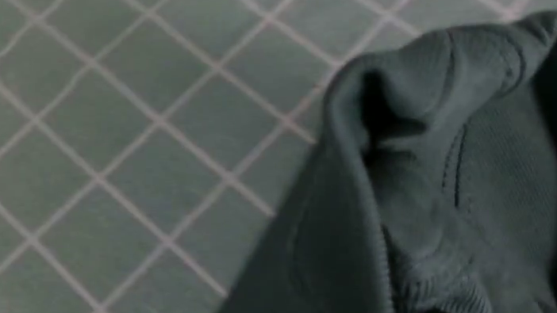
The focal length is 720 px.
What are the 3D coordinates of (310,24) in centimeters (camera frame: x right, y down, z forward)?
(1.7, -6.8, 37.4)

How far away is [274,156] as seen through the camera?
0.34 meters

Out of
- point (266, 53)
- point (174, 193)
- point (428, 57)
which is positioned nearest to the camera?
point (428, 57)

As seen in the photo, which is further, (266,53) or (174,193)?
(266,53)

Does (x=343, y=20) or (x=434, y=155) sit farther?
(x=343, y=20)

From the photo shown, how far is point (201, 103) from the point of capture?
0.36 metres

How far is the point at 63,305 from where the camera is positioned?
322mm

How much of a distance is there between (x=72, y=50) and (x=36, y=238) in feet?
0.34

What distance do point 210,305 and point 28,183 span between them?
111 mm

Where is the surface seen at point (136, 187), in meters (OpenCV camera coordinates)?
(-0.065, 0.015, 0.345)

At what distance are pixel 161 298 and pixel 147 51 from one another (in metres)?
0.13

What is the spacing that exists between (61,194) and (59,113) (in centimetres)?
4.5

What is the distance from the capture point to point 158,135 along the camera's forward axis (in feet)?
1.17

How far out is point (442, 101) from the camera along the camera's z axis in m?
0.16

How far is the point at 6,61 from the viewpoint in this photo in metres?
0.39

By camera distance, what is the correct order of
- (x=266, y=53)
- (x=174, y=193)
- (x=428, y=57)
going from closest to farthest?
1. (x=428, y=57)
2. (x=174, y=193)
3. (x=266, y=53)

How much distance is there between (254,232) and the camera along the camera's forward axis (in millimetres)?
322

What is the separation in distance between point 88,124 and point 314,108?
11.0cm

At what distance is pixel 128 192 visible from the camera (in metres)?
0.34

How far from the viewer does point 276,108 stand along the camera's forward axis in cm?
35.3

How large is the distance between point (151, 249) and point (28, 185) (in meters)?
0.07

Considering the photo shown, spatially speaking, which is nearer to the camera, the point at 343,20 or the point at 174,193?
the point at 174,193

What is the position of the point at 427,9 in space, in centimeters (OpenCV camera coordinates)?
(7.6, -7.6, 36.7)
